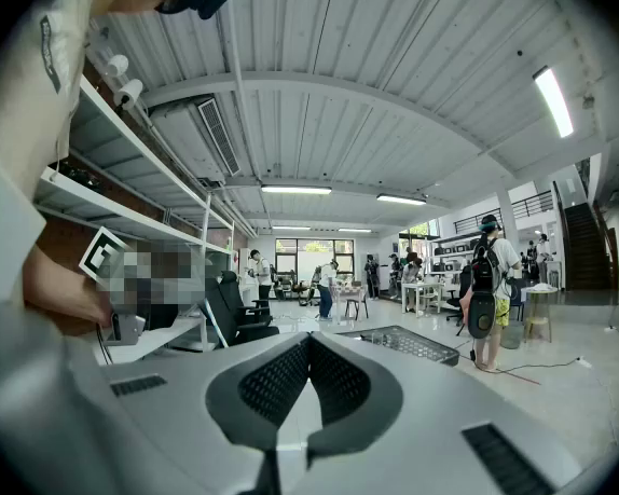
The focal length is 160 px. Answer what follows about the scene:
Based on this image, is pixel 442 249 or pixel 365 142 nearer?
pixel 365 142

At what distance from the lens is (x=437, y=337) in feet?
6.708

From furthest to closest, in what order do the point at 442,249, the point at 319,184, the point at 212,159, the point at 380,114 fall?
the point at 442,249, the point at 319,184, the point at 212,159, the point at 380,114

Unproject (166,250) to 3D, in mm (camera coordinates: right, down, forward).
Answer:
(-1838, 25, 1727)

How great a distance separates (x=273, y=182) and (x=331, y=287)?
2546 millimetres

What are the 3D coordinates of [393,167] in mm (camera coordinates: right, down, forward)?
(1492, -1454, 2589)

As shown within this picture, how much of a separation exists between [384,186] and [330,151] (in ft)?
5.233

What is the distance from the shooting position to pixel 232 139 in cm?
199.8

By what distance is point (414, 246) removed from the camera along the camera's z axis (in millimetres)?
5309

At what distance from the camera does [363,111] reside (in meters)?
1.567

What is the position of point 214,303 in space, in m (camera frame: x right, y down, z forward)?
(-1.025, 0.591, 1.556)

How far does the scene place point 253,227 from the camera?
17.970 ft

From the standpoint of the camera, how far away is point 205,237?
1.742 m

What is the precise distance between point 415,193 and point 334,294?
3.075 m

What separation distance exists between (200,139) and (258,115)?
74.5 cm

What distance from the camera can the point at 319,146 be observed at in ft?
7.298

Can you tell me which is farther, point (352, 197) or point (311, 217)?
point (311, 217)

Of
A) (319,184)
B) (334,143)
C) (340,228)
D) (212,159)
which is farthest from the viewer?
(340,228)

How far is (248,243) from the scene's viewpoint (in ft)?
17.983

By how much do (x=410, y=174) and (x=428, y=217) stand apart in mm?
2562

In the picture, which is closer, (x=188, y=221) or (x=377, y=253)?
(x=188, y=221)

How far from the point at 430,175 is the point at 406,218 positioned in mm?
2651

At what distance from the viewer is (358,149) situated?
7.350 feet
